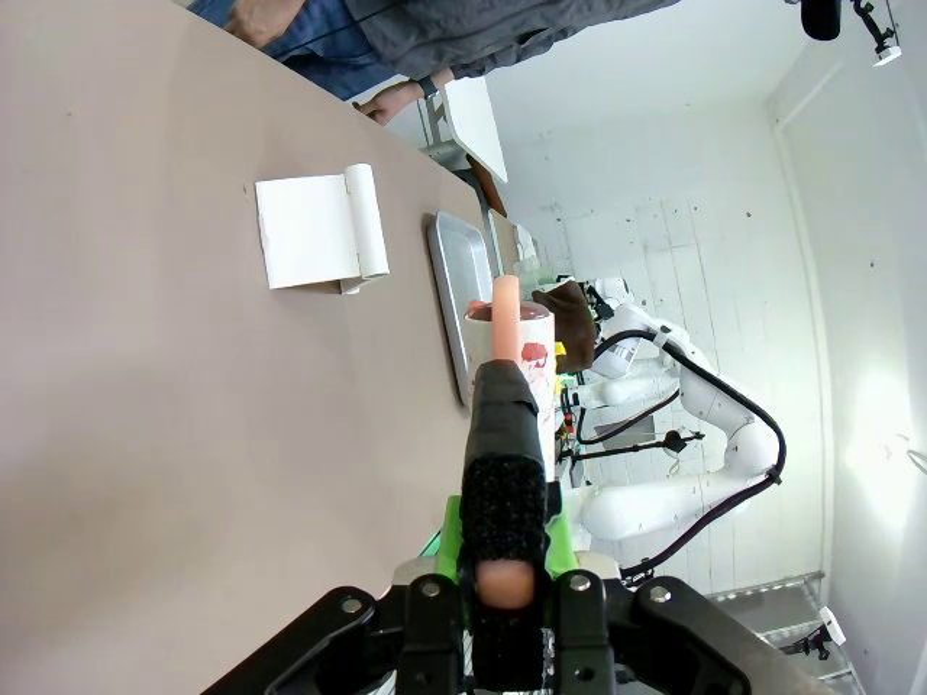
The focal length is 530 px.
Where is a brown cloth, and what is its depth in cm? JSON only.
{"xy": [574, 326], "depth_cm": 92.8}
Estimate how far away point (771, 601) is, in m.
3.332
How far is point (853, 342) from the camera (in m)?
2.632
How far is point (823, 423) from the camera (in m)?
3.182
